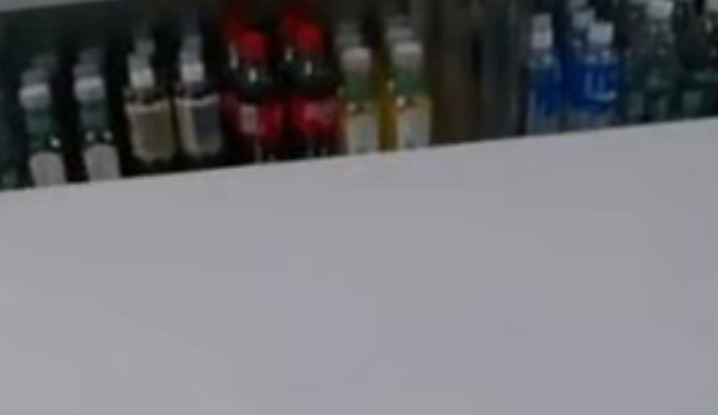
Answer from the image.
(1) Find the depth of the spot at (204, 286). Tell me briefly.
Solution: Estimated at 0.323 metres.
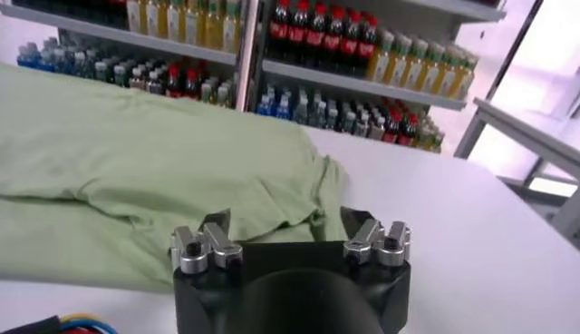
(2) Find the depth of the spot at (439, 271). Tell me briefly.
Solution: Estimated at 0.255 metres.
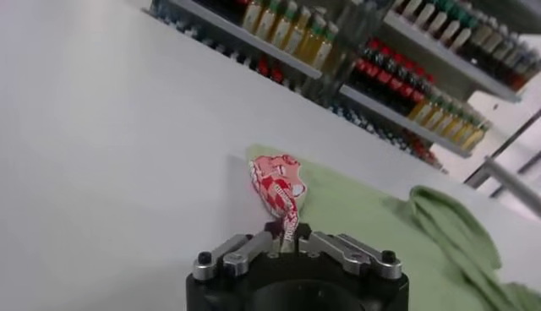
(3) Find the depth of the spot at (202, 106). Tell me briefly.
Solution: Estimated at 0.327 metres.
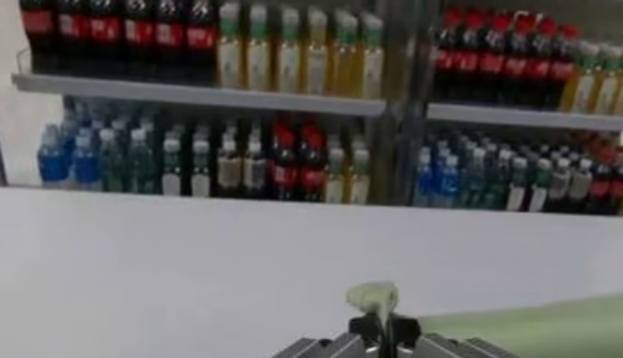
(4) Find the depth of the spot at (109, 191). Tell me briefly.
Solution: Estimated at 1.300 metres.
